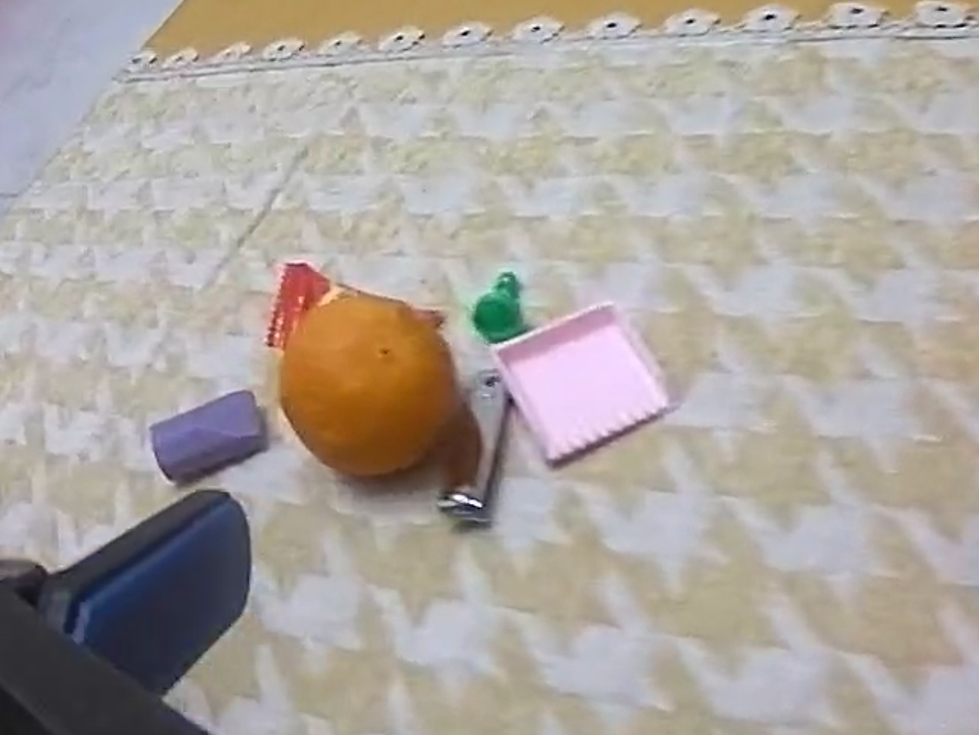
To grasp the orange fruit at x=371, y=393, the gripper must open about 51 millimeters.
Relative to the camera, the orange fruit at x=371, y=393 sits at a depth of 310 millimeters.
